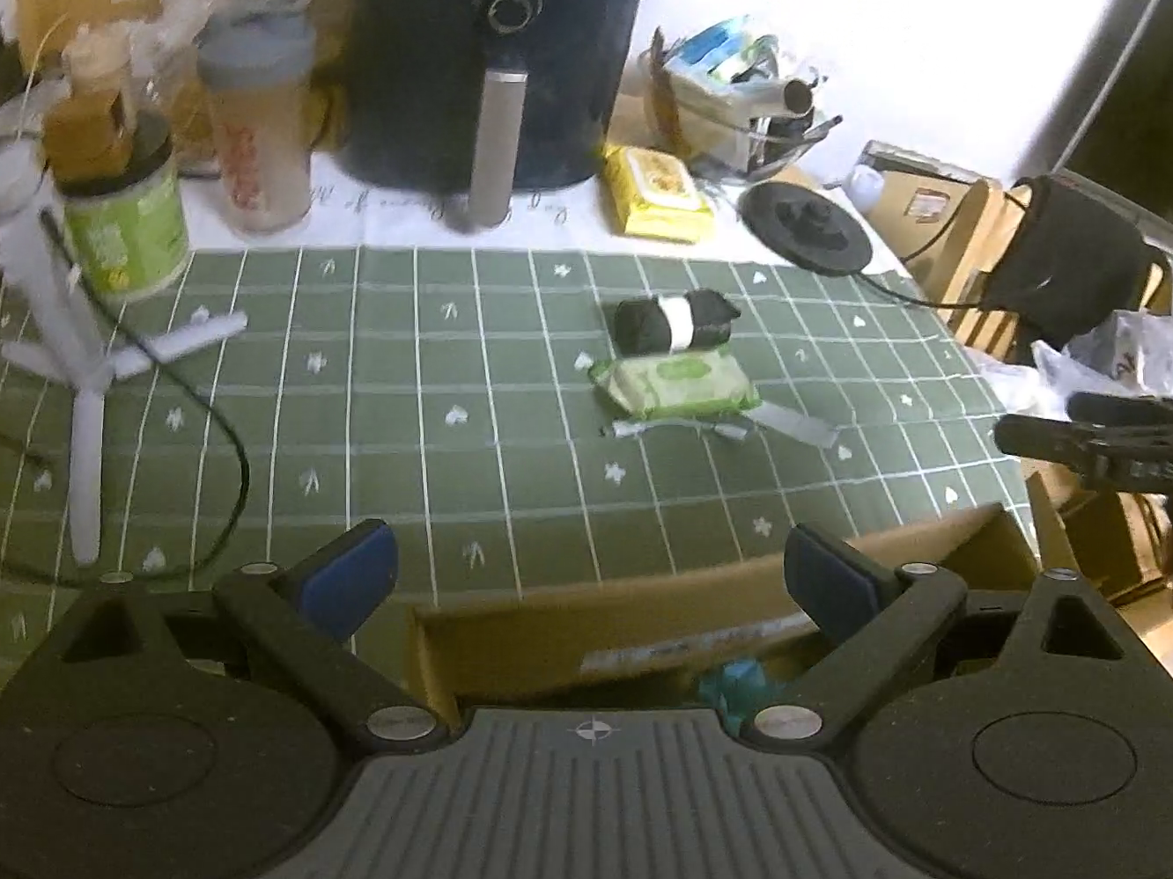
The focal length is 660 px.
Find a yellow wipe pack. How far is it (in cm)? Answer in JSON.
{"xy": [654, 193], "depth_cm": 58.6}
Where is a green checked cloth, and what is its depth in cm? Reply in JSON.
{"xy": [423, 408], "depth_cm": 42.5}
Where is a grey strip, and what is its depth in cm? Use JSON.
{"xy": [788, 424], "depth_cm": 49.0}
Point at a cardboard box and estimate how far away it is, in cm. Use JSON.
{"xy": [598, 628], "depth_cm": 21.2}
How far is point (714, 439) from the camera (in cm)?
46.3
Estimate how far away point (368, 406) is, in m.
0.415
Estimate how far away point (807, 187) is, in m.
0.756
